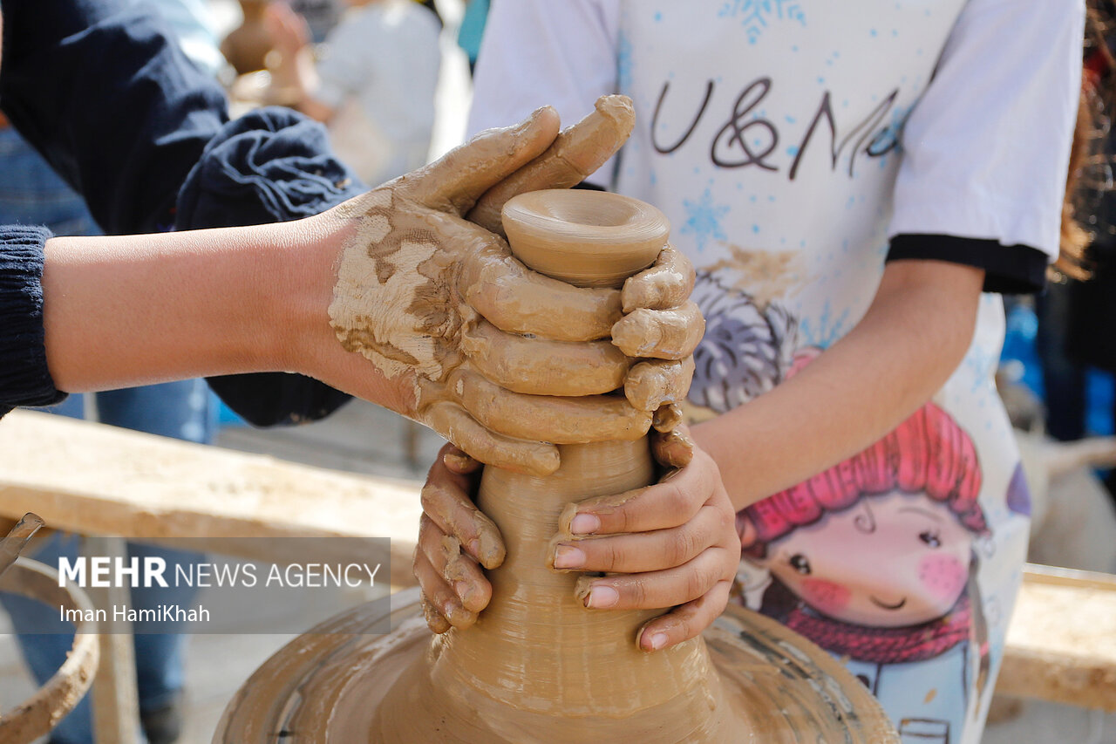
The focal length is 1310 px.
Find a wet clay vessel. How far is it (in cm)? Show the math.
Position in the image: (544, 610)
Endpoints: (454, 739), (666, 225)
Size in the image = √((666 − 454)² + (739 − 225)²) = 556 px
Actual size ≈ 29.4 cm
Depth = focal length × actual size ÷ size in the image = 1310 × 29.4 ÷ 556 = 69.3 cm
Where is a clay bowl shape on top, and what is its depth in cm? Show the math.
Position in the image: (584, 234)
Endpoints: (503, 227), (664, 242)
Size in the image = √((664 − 503)² + (242 − 227)²) = 162 px
Actual size ≈ 7.9 cm
Depth = focal length × actual size ÷ size in the image = 1310 × 7.9 ÷ 162 = 63.9 cm
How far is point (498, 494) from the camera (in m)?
0.694
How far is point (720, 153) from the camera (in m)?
0.892
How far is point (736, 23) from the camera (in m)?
0.865
